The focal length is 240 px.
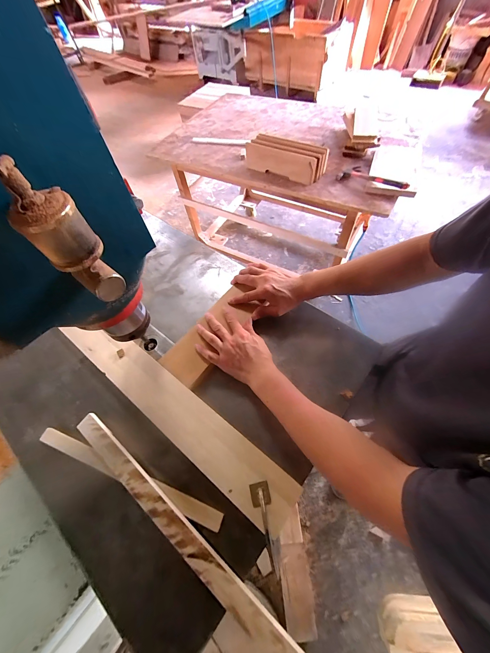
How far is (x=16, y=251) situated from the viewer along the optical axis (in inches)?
8.13

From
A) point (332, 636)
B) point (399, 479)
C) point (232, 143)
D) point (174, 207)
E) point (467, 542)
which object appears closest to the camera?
point (467, 542)

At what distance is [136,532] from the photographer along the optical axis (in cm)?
39.8

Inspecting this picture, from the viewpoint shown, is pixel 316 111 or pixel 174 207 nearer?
pixel 316 111

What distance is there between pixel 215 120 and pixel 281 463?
175.0cm

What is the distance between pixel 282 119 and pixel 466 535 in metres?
1.776

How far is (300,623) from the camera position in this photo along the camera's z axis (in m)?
0.916

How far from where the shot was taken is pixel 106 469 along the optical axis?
39.7 centimetres

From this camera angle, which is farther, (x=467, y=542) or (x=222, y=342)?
(x=222, y=342)

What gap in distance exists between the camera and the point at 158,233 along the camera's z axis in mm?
718

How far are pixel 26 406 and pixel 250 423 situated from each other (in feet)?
1.451

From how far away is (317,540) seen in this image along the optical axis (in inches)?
41.90

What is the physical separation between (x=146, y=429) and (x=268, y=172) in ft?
3.636

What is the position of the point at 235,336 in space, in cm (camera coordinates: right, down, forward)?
(-1.9, 1.9, 47.4)

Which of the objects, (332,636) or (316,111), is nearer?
(332,636)

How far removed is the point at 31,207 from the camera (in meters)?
0.161

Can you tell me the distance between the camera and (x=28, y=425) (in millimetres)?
453

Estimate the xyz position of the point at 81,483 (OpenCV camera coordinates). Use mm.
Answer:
(-283, 272, 419)

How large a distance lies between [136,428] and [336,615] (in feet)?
4.030

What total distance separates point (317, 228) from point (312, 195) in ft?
3.703

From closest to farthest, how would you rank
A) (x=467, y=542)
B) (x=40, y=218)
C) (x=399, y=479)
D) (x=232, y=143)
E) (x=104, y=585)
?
1. (x=40, y=218)
2. (x=467, y=542)
3. (x=399, y=479)
4. (x=104, y=585)
5. (x=232, y=143)

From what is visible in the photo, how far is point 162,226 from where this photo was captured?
73.5cm

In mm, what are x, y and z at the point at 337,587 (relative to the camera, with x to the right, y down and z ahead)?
(383, 1081, 1003)
